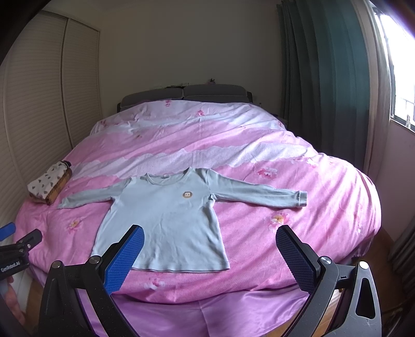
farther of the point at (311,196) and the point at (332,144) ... The point at (332,144)
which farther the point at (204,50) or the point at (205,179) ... The point at (204,50)
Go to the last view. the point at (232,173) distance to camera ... 56 cm
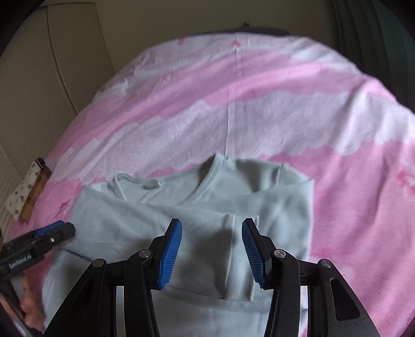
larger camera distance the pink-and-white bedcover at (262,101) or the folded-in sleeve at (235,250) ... The pink-and-white bedcover
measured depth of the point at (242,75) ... 33 cm
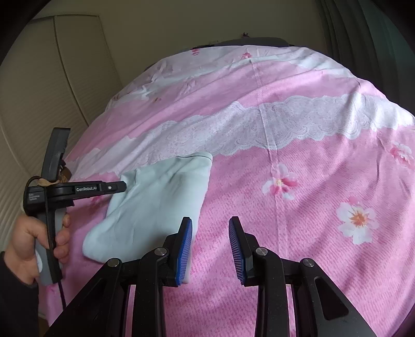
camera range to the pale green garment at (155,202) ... 19 cm
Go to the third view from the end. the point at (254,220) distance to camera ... 39 cm
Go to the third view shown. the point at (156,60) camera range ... 159 cm
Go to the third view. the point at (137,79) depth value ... 72 cm
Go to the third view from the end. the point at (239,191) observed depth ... 48 cm
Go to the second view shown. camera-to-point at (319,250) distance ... 10 cm
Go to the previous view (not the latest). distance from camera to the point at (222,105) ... 26 cm
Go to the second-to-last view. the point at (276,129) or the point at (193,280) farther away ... The point at (276,129)
